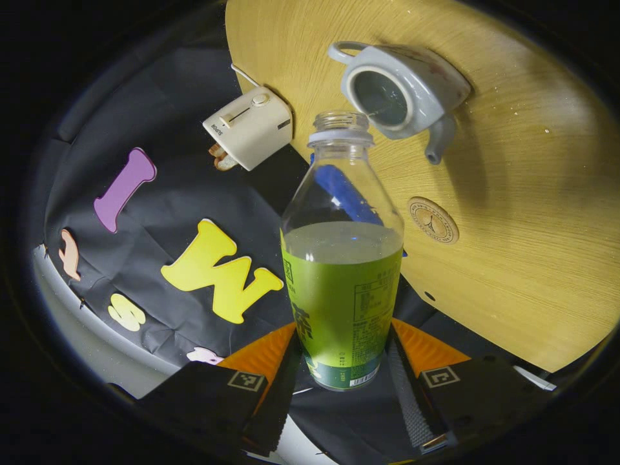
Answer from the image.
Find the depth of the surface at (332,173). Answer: Depth: 85 millimeters.
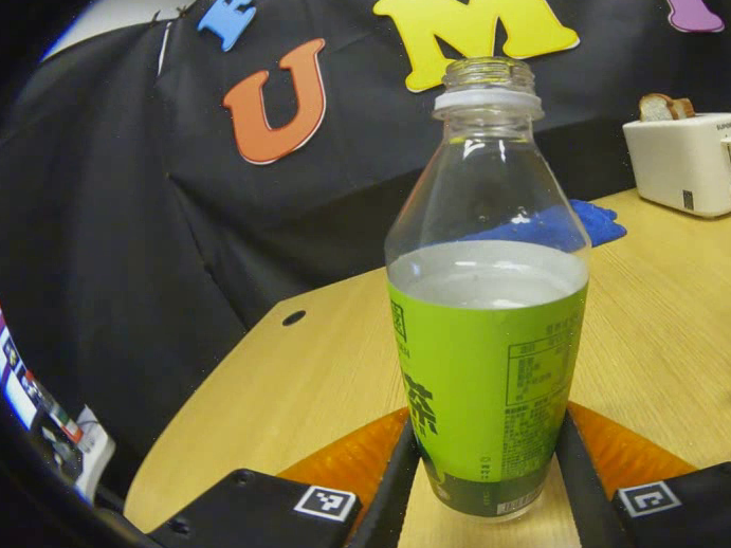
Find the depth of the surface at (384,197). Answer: Depth: 622 millimeters.
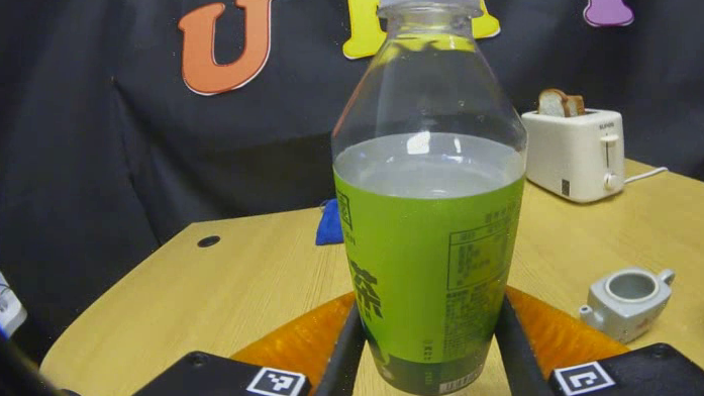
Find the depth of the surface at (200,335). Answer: Depth: 321 millimeters.
